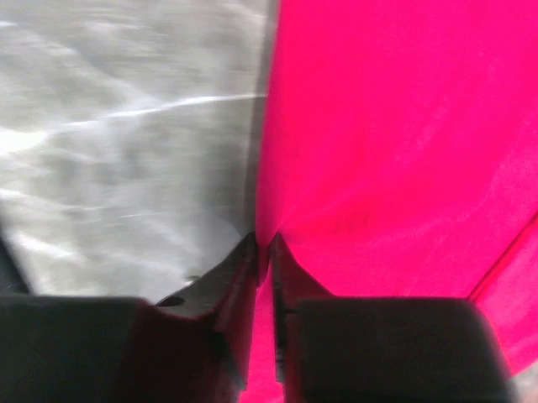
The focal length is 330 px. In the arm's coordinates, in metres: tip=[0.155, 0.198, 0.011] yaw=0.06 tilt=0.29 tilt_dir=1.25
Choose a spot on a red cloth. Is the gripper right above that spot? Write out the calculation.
Red cloth: at (398, 180)
Going straight down, the gripper lands at: (263, 239)
Gap right in the picture ≈ 0.057 m
Gap up in the picture ≈ 0.028 m
Picture right, in the arm's axes = (cos(yaw), sin(yaw)) = (cos(0.06), sin(0.06)) = (0.998, 0.060)
Picture up, in the arm's axes = (-sin(yaw), cos(yaw)) = (-0.060, 0.998)
Move = gap right * picture right + gap up * picture up = 0.057 * (0.998, 0.060) + 0.028 * (-0.060, 0.998) = (0.055, 0.031) m
Goal = tip + move = (0.155, 0.198) + (0.055, 0.031) = (0.210, 0.229) m
Length of the move = sqrt(0.055^2 + 0.031^2) = 0.063 m
Lined up (within 0.02 m)? 0.063 >= 0.02, so no
